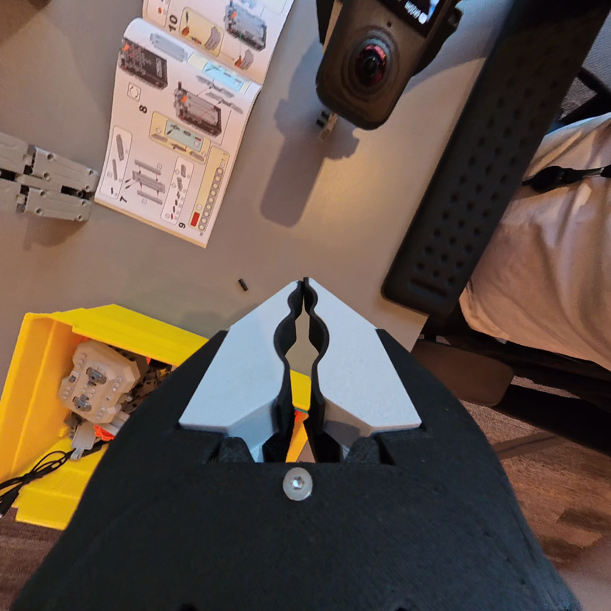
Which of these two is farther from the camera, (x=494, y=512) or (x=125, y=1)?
(x=125, y=1)

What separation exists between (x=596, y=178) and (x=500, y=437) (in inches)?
58.66

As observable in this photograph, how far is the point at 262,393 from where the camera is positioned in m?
0.073

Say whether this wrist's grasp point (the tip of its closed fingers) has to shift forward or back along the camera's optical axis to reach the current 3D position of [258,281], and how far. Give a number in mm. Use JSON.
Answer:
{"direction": "forward", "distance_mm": 170}

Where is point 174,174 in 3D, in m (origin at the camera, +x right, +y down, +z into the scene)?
(-0.144, -0.144, 0.282)

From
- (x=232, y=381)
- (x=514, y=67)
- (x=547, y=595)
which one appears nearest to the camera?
(x=547, y=595)

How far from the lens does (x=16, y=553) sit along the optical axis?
47.12 inches

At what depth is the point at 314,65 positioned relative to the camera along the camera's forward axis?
275mm

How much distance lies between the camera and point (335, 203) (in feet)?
1.017

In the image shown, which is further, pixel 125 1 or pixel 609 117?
pixel 609 117

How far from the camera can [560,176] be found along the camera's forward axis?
0.320 m

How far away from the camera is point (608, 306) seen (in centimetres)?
29.4

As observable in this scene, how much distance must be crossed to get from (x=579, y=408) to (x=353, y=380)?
737mm

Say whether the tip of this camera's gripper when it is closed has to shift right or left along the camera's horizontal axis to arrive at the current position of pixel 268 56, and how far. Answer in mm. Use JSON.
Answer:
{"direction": "left", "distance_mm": 37}

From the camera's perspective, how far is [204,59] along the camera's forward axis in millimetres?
255

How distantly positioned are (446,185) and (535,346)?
345 millimetres

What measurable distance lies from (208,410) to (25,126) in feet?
1.269

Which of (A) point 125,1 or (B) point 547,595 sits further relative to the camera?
(A) point 125,1

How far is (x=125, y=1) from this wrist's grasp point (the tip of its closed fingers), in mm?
341

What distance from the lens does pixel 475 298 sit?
0.467 meters

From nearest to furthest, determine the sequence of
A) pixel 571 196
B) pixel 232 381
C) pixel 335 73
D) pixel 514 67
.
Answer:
pixel 232 381 < pixel 335 73 < pixel 514 67 < pixel 571 196

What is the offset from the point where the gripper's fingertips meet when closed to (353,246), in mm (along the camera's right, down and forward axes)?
(61, -61, 172)

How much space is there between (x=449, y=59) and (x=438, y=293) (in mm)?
262

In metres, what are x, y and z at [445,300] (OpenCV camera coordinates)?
(0.181, -0.006, 0.333)

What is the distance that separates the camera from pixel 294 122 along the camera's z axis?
0.937 ft

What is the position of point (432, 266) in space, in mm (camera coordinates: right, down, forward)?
(157, -48, 318)

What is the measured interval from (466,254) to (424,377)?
1.003 feet
